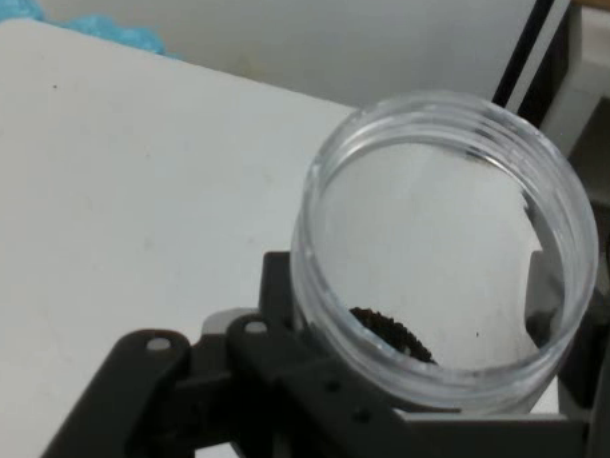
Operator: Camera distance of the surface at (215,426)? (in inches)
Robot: 5.7 inches
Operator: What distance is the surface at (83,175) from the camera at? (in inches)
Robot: 28.0 inches
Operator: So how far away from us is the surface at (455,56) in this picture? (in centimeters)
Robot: 121.4 centimeters
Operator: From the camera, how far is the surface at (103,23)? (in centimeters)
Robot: 97.8 centimeters
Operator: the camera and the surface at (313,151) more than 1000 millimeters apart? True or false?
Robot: false
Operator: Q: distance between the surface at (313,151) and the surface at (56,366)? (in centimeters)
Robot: 32.8 centimeters
